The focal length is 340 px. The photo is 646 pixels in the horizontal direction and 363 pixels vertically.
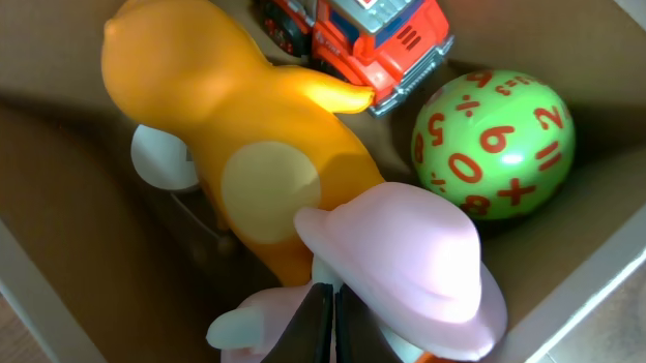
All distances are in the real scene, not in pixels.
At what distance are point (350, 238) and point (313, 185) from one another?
1.33 inches

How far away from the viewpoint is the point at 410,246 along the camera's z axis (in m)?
0.091

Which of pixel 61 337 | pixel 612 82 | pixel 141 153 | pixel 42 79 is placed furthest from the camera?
pixel 141 153

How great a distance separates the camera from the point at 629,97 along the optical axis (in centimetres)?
11.7

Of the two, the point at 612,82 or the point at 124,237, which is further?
the point at 124,237

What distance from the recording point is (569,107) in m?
0.141

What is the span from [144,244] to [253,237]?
0.216 ft

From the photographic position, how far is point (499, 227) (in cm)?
16.1

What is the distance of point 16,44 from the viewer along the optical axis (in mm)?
124

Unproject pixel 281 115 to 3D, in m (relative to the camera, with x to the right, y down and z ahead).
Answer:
(-0.016, -0.025, 0.130)

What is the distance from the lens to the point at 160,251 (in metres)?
0.167

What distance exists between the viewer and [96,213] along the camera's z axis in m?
0.143

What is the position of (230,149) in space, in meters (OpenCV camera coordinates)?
(-0.035, -0.012, 0.128)

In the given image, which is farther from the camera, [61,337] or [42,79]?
[42,79]

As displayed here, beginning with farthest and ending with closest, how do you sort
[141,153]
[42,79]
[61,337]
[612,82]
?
[141,153], [42,79], [612,82], [61,337]

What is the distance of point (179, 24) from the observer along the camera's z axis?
12.3 cm

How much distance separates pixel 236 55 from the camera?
0.427ft

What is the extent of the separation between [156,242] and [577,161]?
0.684ft

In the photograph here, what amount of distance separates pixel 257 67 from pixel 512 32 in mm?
105

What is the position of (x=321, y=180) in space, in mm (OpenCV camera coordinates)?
(-1, 0, 125)

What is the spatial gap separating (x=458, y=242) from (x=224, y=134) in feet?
0.297

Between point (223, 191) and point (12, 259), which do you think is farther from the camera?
point (223, 191)

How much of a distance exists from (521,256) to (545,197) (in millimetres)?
31
